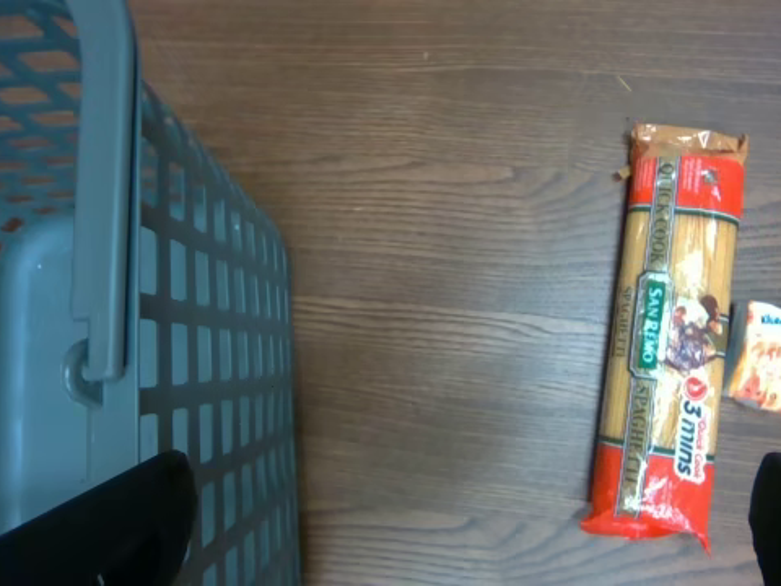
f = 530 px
### I'm trying to aim at the grey basket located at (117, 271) — tell me the sideways and up/down shift. (Unit: centimeters) No need to be exact.
Left: 11 cm and up: 1 cm.

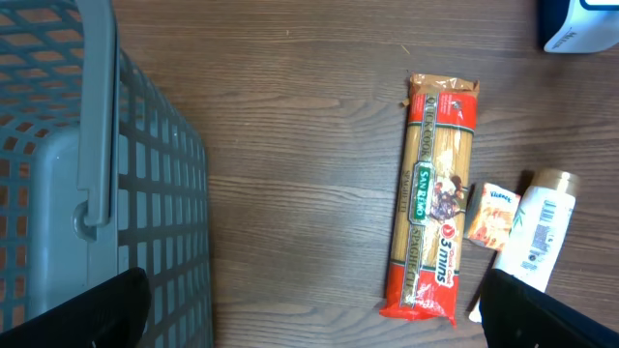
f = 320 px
### I'm trying to aim at the grey basket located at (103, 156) — tell me the sideways and up/down shift. (Unit: centimeters) No need to be exact.
Left: 11 cm and up: 1 cm.

